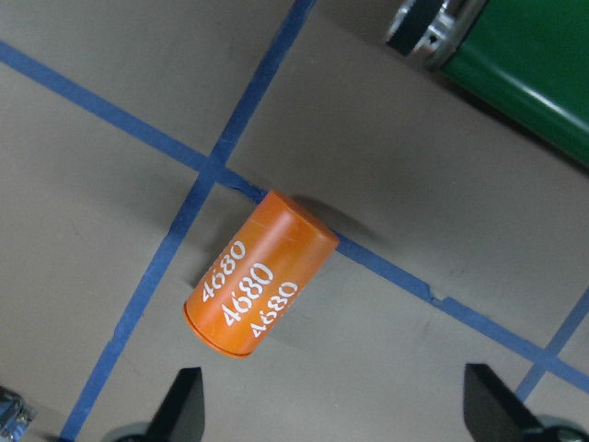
Estimate the distance from the camera to the spot at pixel (380, 47). (in inches) Digits only.
9.3
Distance of the spot at pixel (223, 157) from the lens? (in inches) Digits only.
9.6
Guess how far the spot at pixel (149, 152) is from the lens. (in inches) Digits only.
9.5
